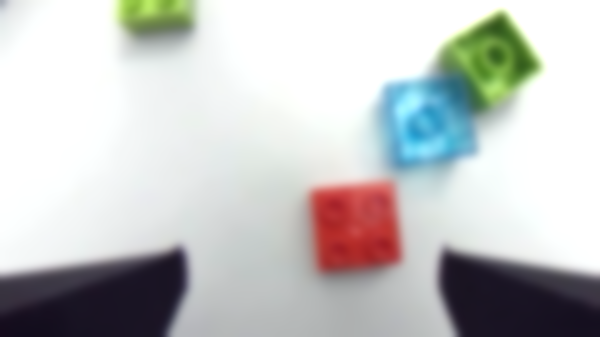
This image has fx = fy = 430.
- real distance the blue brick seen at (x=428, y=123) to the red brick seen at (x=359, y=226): 0.047 m
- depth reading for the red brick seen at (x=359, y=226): 0.158 m
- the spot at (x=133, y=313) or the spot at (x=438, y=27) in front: the spot at (x=133, y=313)
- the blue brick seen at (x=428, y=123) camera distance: 0.159 m
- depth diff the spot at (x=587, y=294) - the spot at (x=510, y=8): -0.121 m
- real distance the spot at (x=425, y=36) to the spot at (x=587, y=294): 0.146 m
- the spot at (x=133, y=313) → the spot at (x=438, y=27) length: 0.165 m
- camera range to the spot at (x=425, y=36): 0.178 m
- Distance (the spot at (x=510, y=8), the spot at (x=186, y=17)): 0.150 m
